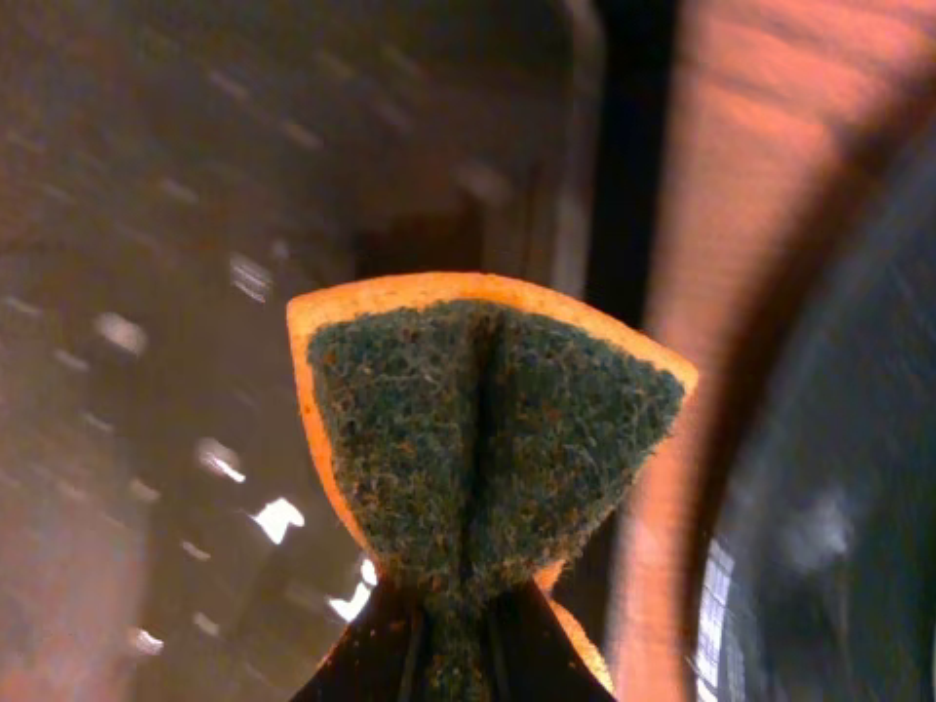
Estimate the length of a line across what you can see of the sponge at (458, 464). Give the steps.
True size: about 4.5 cm
Edges: (295, 353), (580, 547)
Size in the image = sqrt((580 - 295)^2 + (547 - 353)^2) = 345 px
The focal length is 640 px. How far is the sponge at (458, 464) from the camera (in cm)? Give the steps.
Distance = focal length * true size / size in the image = 640 * 4.5 / 345 = 8.3 cm
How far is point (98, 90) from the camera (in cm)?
13.7
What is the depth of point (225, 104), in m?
0.140
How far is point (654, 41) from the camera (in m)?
0.145
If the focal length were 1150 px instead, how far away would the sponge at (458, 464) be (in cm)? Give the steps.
Distance = focal length * true size / size in the image = 1150 * 4.5 / 345 = 15.0 cm
